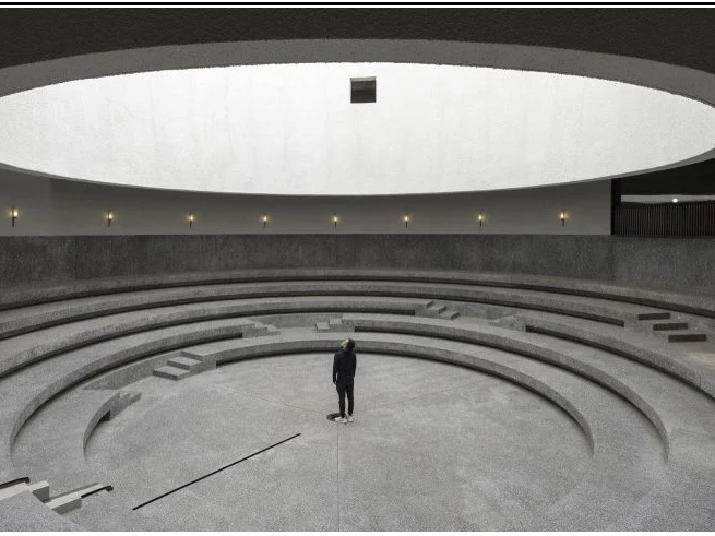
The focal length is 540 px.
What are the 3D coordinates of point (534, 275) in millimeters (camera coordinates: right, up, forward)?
(5503, -237, 17123)

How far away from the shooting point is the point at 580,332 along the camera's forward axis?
39.2 ft

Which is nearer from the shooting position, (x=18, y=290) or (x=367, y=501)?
(x=367, y=501)

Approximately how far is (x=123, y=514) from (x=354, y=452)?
3.39 m

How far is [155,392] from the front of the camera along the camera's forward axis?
34.4 feet

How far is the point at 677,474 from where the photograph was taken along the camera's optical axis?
5932mm

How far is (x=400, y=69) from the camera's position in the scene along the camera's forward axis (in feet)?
47.9

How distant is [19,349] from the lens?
965 cm

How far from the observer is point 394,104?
1500cm

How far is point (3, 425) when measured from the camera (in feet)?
23.4

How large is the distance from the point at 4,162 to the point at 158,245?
25.7 feet

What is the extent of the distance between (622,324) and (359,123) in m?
8.36

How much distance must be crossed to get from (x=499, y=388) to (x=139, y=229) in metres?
12.0

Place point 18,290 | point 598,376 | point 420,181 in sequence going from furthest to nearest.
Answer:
point 420,181, point 18,290, point 598,376

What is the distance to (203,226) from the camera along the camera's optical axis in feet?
59.8

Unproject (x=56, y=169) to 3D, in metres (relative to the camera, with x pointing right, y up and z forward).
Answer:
(-6.35, 2.07, 11.28)

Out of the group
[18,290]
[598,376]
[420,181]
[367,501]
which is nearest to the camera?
[367,501]

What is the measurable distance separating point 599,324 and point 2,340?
12674mm

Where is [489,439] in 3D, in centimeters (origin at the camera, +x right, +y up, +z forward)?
(204, -266, 850)

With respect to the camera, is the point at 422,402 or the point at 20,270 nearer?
the point at 422,402

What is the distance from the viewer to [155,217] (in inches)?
682

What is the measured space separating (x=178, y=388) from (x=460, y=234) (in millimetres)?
11382

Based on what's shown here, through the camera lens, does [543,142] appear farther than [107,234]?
No
